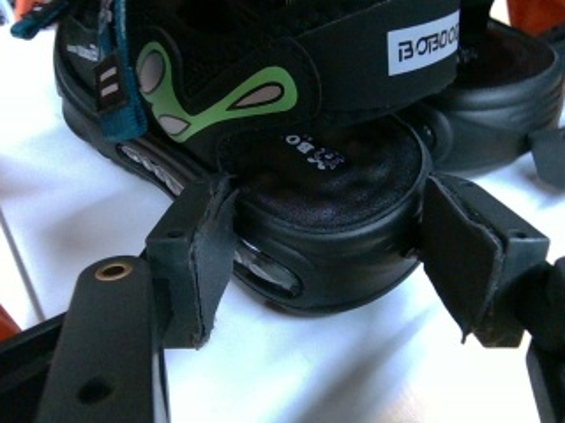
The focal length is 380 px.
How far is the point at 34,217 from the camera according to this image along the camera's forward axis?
0.14 meters

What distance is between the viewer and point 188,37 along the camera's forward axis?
0.327 feet

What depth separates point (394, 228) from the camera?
0.09 m

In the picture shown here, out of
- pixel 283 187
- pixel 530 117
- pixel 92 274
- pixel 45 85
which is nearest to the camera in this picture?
pixel 92 274

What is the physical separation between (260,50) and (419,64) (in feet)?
0.12

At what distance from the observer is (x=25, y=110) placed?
17.8 cm

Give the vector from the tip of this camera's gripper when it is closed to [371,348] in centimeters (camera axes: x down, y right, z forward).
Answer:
(4.5, 1.6, 0.3)

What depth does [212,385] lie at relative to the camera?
0.347ft

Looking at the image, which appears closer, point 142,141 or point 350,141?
point 350,141

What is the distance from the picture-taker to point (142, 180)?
0.495 ft

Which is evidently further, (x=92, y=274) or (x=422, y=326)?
(x=422, y=326)

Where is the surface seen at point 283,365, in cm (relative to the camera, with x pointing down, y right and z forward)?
(4.4, 0.0, 10.8)

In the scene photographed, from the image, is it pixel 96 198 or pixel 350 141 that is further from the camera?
pixel 96 198

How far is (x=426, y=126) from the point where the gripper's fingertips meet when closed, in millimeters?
50

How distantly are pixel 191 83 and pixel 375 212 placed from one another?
2.35 inches

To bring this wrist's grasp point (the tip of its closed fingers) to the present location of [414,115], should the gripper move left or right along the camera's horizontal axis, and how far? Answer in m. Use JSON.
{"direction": "right", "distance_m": 0.035}

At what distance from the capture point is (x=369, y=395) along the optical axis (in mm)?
104

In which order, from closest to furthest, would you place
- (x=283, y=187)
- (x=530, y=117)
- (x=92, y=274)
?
(x=92, y=274)
(x=283, y=187)
(x=530, y=117)

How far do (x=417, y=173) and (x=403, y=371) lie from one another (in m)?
0.06

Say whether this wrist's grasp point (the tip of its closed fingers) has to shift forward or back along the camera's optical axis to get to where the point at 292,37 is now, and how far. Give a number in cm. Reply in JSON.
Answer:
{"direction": "back", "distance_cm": 2.1}

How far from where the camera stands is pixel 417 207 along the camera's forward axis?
0.309ft

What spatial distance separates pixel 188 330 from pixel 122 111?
0.253ft

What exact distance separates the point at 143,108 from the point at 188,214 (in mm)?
58

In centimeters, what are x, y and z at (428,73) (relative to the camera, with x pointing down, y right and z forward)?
(-3.3, 3.4, 8.8)

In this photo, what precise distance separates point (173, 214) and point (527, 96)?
119 mm

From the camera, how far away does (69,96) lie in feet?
0.49

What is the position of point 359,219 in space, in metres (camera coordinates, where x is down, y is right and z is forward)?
(0.002, 0.018, 0.090)
